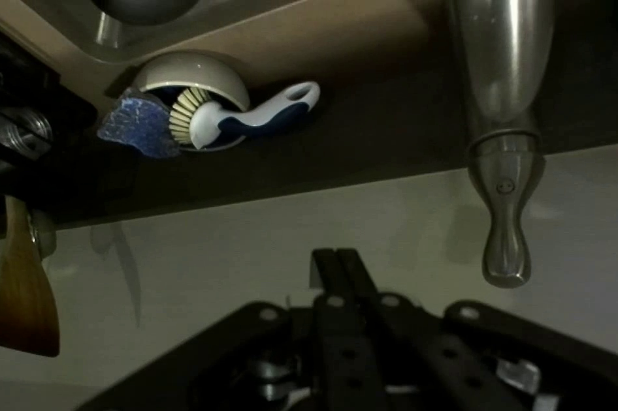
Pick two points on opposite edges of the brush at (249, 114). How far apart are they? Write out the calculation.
Real size ≈ 14.2 cm
Opposite edges: (169, 119), (307, 112)
Size in the image = √((307 - 169)² + (119 - 112)²) = 138 px
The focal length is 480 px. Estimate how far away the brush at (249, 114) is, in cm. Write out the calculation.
Depth = focal length × real size / size in the image = 480 × 14.2 / 138 = 49.4 cm
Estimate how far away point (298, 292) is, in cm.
50.3
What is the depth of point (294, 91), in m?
0.49
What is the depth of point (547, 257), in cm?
41.0
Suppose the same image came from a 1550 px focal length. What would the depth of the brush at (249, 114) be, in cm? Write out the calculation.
Depth = focal length × real size / size in the image = 1550 × 14.2 / 138 = 159.5 cm
